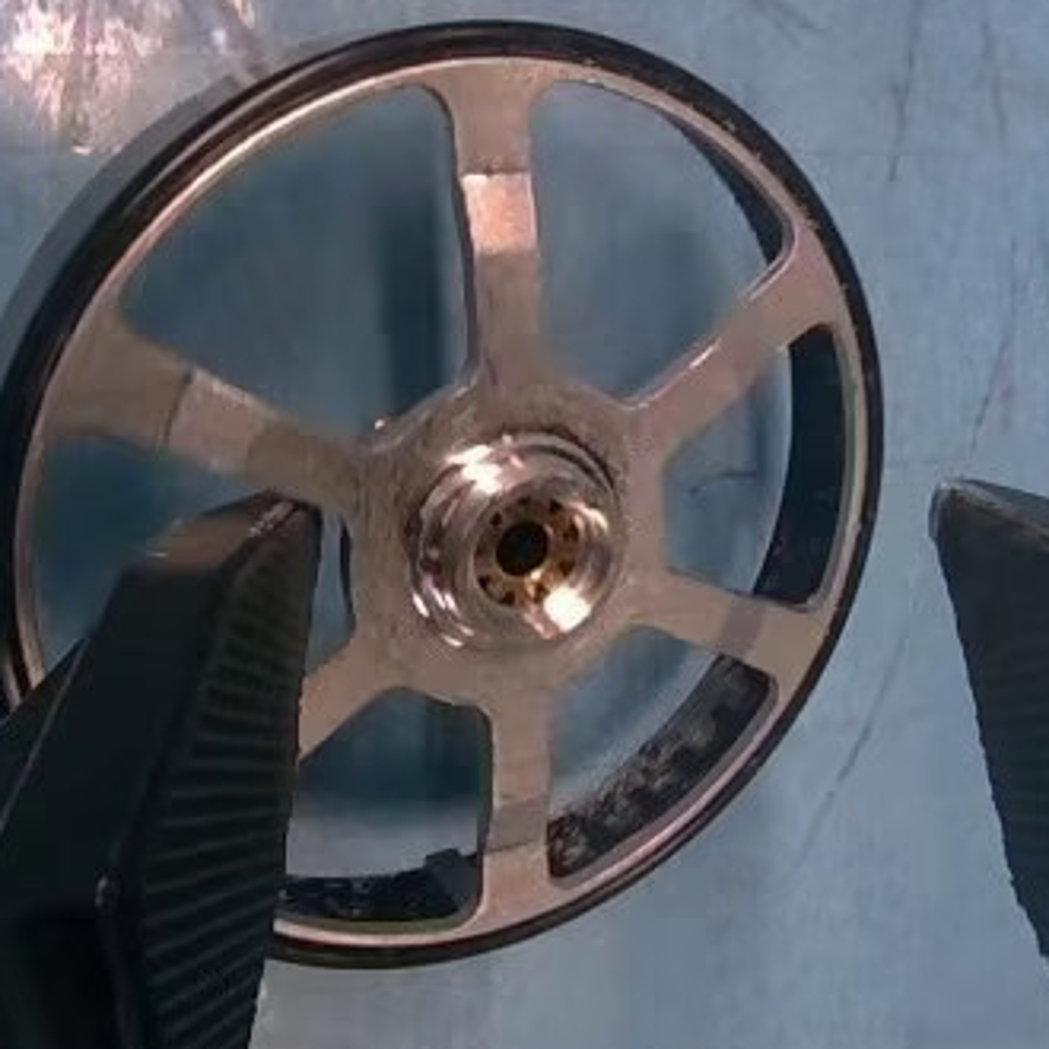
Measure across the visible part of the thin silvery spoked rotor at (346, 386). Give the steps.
Physical size ≈ 9.4 cm
Opposite edges: (104, 174), (764, 752)
Apparent size = √((764 − 104)² + (752 − 174)²) = 877 px
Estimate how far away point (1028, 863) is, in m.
0.09
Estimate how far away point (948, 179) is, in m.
0.16
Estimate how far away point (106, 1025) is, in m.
0.06
